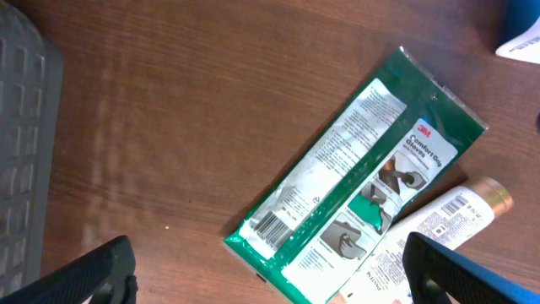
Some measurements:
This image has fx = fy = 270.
[request] Which is safer from a crop that removes the bottom part of the photo, the thin green packet @ column 403, row 129 or the package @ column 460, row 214?
[reply] The thin green packet
[request] If a marble started at the package and rolled straight toward the left edge of the photo, would it cross the photo's centre line?
[reply] Yes
[request] To close the horizontal gap between the package and the gripper by moving only the package, should it be shifted left or right?
[reply] Left
